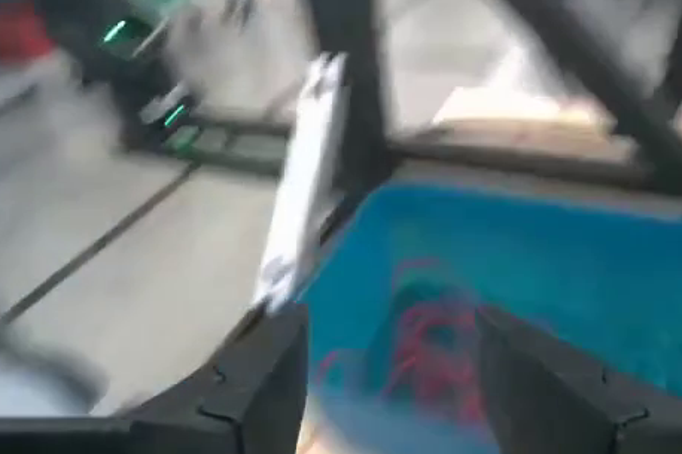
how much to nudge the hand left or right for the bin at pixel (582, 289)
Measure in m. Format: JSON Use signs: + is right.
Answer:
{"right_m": 0.106}
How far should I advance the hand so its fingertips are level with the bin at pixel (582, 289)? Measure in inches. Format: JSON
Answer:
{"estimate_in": 4.6}
